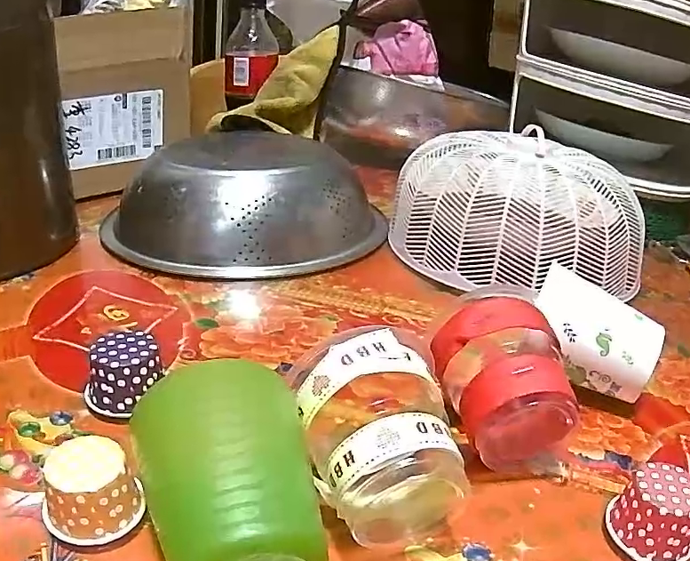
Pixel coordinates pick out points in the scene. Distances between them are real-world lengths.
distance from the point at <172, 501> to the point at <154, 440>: 2.8 centimeters.
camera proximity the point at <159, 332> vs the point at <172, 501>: The point at <172, 501>.
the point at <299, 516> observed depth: 21.2 centimeters.
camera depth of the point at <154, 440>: 23.3 centimeters.
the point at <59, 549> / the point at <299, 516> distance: 11.8 centimeters.
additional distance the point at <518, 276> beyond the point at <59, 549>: 21.9 centimeters.
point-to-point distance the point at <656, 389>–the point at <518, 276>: 12.7 centimeters.
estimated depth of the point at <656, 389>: 40.0 centimeters.
